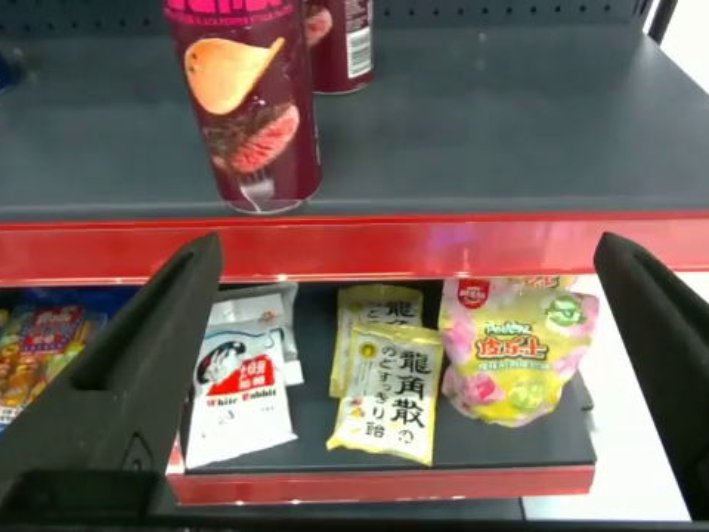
sensor-to-maroon chip can located at (250, 102) distance:
236mm
nearer the camera, the point at (634, 407) or the point at (526, 297):
The point at (526, 297)
the point at (703, 113) observed depth:
353mm
Euclidean the maroon chip can located at (250, 102)–the point at (573, 185):
197mm
distance from camera to the point at (79, 316):
725mm
distance camera to the point at (573, 185):
295mm
the point at (77, 472) observed depth:
63mm
